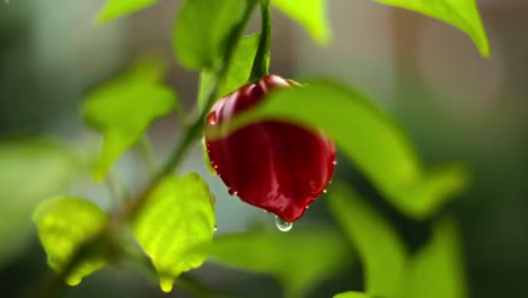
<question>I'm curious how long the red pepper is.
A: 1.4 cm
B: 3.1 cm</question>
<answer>B</answer>
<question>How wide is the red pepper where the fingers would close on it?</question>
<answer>2.2 cm</answer>
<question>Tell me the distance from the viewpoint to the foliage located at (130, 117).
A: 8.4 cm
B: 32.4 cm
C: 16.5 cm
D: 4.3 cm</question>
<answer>B</answer>
